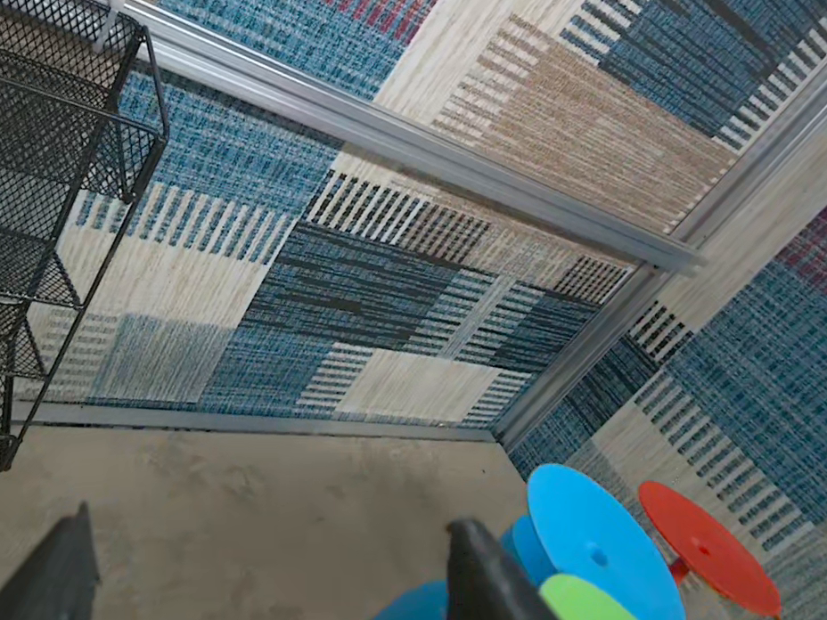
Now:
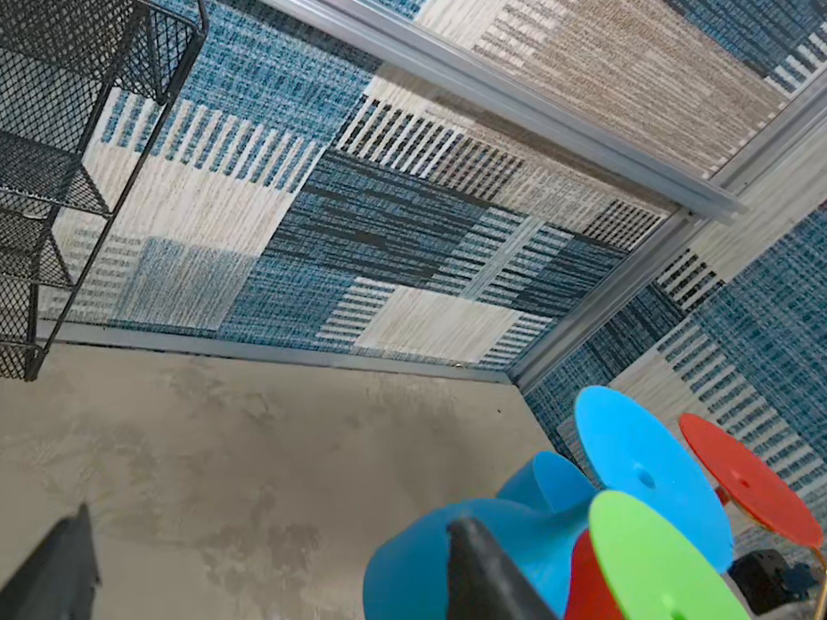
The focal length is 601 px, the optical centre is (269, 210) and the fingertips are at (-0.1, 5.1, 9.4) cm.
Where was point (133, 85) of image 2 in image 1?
[100, 187]
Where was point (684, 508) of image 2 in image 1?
[637, 587]
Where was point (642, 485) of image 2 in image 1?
[596, 564]
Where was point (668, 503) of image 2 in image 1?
[621, 584]
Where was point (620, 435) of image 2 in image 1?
[573, 511]
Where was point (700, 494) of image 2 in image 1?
[654, 571]
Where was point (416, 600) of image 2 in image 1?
out of view
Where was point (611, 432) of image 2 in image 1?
[564, 509]
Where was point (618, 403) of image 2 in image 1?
[570, 479]
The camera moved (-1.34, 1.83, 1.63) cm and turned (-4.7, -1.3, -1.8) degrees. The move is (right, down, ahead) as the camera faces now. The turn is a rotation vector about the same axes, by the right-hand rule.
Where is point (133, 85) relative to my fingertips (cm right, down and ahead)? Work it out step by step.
Same point in image 1: (100, 187)
Lens distortion: small, but non-square pixels can throw off triangulation
Estimated depth ≈ 30.5 cm
Right of the camera ≈ -6.9 cm
Down from the camera ≈ -5.9 cm
Offset = (right, down, depth) - fingertips = (-6.9, -5.9, 30.5) - (-0.1, 5.1, 9.4) = (-6.8, -11.0, 21.1) cm
If I closed now, would that point be between the fingertips? no
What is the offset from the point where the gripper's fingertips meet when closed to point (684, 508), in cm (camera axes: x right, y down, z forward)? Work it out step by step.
Same point in image 1: (637, 587)
Lens distortion: small
Corrected for the turn = (637, 587) rotated by (4.7, 1.3, 1.8) degrees = (627, 537)
Parallax in x = 627 - 684 = -57 px
Pixels from centre = 627 - 269 = 358 px
Depth = (focal length * move right - pixels from centre * move ahead) / parallax = (601 * (-1.34) - 358 * 1.63) / (-57) = (-805.34 - 583.54) / (-57) = -1388.88 / (-57) = 24.4 cm
Right of the camera ≈ 17.0 cm
Down from the camera ≈ 11.4 cm
Offset = (right, down, depth) - fingertips = (17.0, 11.4, 24.4) - (-0.1, 5.1, 9.4) = (17.1, 6.3, 15.0) cm
If I closed now, would that point be between the fingertips? no
